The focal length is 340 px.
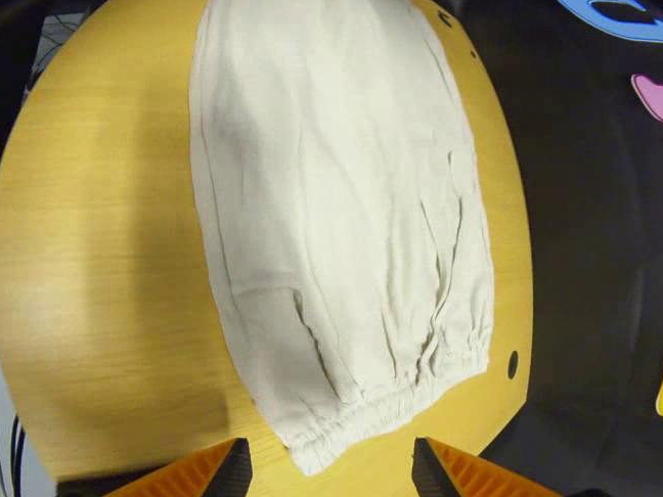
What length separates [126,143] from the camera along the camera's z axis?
139mm

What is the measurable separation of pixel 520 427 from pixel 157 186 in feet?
2.535

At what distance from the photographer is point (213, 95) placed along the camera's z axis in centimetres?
17.2

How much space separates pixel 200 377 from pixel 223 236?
87mm

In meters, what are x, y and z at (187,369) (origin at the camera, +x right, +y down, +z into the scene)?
(-0.075, 0.068, 0.146)

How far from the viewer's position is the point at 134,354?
0.129m

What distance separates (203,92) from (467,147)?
0.358 m

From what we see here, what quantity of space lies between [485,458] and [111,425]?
73.0 cm

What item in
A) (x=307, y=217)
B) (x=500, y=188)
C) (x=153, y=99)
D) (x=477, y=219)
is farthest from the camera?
(x=500, y=188)

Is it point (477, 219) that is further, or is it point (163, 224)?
point (477, 219)

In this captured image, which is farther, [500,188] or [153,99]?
[500,188]

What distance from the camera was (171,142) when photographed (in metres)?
0.156

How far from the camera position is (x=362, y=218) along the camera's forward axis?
0.805 ft

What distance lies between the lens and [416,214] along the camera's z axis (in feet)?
0.976

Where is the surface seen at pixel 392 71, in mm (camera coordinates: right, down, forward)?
(67, -231, 314)

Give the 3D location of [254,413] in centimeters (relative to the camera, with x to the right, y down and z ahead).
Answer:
(-4.6, 10.9, 16.5)

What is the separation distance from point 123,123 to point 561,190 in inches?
26.68

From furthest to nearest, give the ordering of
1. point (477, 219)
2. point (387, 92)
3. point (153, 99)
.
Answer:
point (477, 219) > point (387, 92) > point (153, 99)

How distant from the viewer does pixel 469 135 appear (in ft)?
1.387

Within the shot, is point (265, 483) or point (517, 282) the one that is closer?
point (265, 483)

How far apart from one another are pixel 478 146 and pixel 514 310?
0.310 m

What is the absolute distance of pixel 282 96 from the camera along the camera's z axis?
8.09 inches

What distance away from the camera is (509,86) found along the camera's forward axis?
1.939 ft
